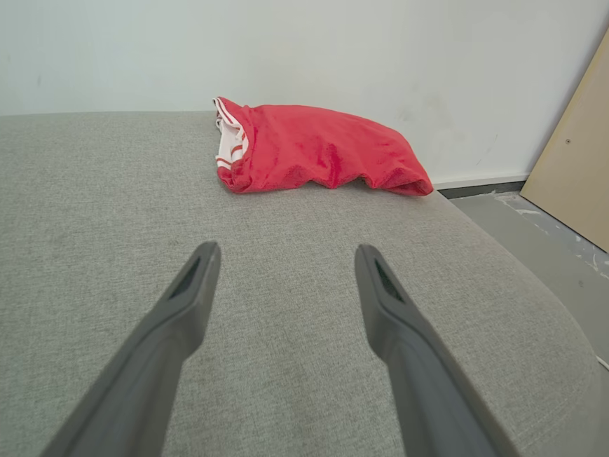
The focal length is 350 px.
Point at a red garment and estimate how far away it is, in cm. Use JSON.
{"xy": [290, 144], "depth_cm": 34.2}
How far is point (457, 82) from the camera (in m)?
0.80
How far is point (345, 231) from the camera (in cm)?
28.0
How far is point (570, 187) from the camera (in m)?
0.99
